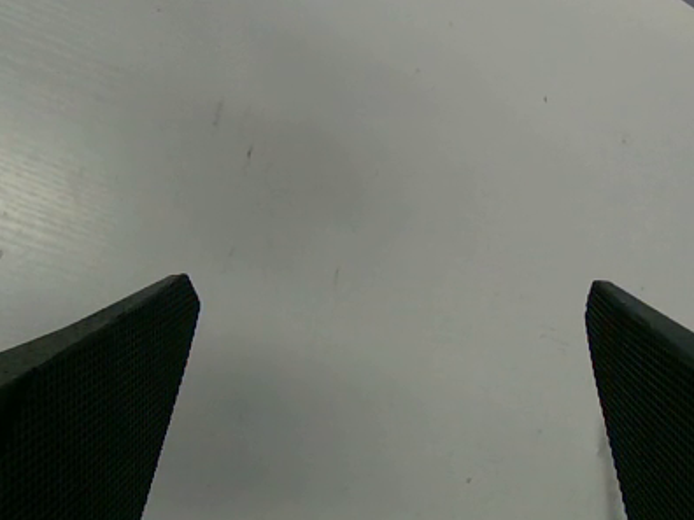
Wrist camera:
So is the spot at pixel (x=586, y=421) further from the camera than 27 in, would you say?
nope
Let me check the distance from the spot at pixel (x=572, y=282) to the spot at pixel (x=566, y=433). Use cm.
10.6 cm
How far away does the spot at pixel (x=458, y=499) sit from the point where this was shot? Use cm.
44.5 cm
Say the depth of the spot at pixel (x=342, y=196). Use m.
0.414 m
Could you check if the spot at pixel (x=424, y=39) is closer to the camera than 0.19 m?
nope
